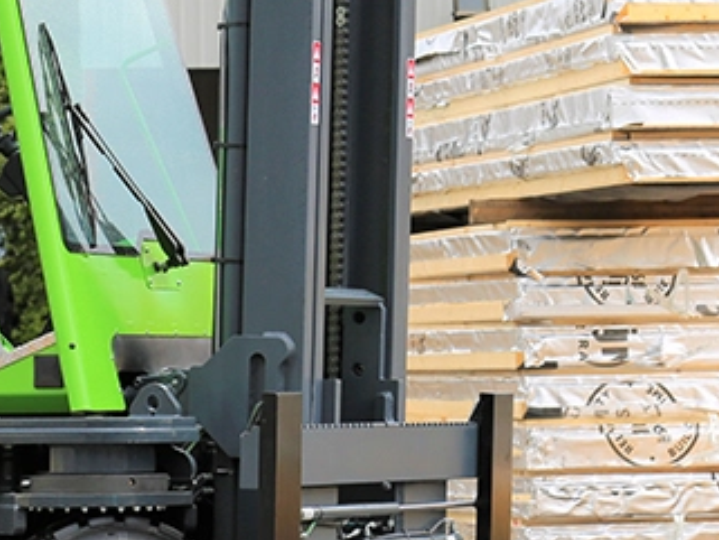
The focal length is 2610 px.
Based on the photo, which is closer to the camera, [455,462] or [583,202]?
[455,462]

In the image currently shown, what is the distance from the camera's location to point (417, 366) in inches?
480

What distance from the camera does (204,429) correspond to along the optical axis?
732 centimetres

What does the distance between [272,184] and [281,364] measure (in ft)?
1.66

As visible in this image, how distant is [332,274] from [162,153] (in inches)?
24.7

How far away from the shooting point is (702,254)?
37.2 ft

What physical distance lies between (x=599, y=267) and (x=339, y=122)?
3.76 m

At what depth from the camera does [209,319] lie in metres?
7.65

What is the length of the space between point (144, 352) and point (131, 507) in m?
0.49

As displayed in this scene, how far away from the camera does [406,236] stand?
7.83m

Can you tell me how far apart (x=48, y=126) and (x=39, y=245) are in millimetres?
336

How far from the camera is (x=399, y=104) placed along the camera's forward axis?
7.78 meters

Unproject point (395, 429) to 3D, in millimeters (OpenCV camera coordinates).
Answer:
(104, 461, 7578)

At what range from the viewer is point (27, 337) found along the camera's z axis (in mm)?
7453

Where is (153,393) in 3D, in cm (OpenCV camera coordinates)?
(-58, 34, 731)

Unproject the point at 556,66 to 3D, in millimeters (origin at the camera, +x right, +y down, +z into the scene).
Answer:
(854, -883, 11287)

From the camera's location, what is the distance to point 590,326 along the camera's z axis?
1129 centimetres

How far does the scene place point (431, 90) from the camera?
42.1 feet

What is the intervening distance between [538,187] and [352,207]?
351cm

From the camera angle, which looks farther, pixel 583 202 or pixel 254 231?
pixel 583 202
